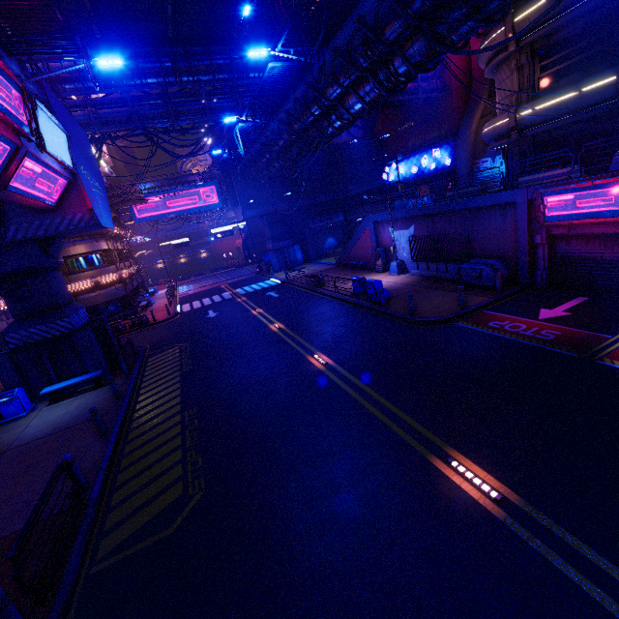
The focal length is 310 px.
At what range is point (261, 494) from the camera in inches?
281

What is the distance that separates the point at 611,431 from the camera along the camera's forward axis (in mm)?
6672

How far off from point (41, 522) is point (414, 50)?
63.1 ft

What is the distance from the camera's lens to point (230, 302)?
28.8 m

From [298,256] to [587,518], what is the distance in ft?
120

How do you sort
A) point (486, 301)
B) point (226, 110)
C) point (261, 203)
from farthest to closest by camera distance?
1. point (261, 203)
2. point (226, 110)
3. point (486, 301)

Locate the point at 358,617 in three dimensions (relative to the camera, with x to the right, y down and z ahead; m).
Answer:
(0.73, 4.59, 4.61)

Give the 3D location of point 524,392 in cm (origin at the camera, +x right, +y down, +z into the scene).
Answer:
(588, 226, 845)

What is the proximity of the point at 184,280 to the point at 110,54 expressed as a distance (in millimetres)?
38670

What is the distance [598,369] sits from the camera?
28.4 feet

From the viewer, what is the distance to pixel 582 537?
4.95 m

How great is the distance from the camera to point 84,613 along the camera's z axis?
18.1ft

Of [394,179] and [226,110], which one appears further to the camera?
[394,179]

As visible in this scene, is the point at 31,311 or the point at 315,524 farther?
the point at 31,311

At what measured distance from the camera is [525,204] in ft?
47.3

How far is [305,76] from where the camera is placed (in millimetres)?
15750

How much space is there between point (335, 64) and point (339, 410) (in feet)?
51.9

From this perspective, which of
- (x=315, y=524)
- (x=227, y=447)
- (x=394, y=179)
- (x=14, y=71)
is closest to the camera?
(x=315, y=524)

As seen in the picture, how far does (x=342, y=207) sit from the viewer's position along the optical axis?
43312mm

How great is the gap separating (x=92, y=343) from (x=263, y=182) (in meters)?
25.9

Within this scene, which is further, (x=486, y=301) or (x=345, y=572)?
(x=486, y=301)

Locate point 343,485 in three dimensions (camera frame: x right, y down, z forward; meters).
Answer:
(0.76, 3.91, 6.89)

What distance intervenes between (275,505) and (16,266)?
16028 mm
